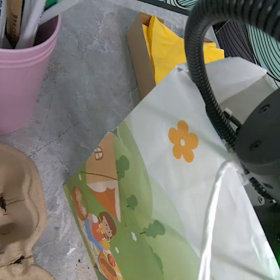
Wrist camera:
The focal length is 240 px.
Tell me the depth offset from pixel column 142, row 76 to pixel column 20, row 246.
About -0.215 m.
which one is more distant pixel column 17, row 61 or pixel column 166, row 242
Pixel column 17, row 61.
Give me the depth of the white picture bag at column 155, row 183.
About 0.169 m.
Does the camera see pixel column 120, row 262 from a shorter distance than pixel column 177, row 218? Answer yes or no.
No.
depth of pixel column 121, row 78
About 0.470 m.
